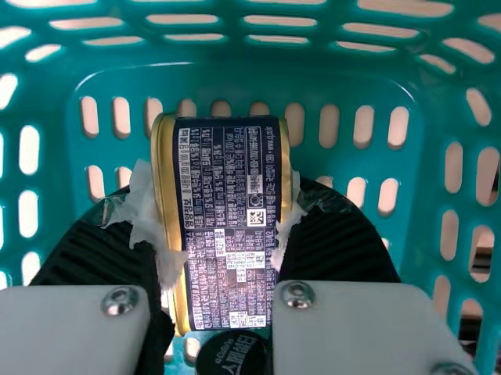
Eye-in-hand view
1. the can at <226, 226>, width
It measures about 44 mm.
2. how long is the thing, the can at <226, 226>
I'd guess 82 mm.
